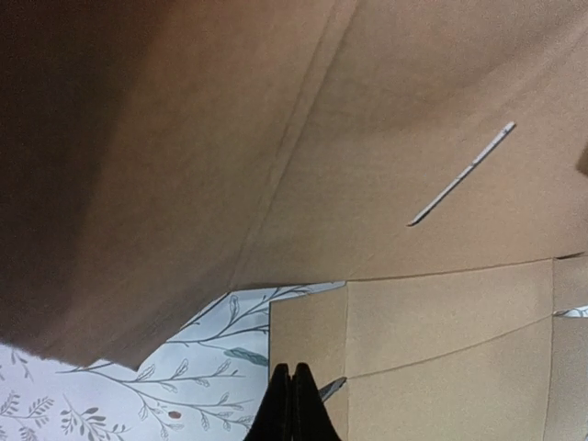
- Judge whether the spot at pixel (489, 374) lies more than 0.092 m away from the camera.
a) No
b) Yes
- b) Yes
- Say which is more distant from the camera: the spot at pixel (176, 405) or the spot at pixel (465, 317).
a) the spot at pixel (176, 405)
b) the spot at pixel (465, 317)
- b) the spot at pixel (465, 317)
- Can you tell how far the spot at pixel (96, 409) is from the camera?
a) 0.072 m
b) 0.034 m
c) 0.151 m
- c) 0.151 m
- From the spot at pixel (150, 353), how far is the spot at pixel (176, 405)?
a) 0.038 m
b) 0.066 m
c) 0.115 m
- a) 0.038 m
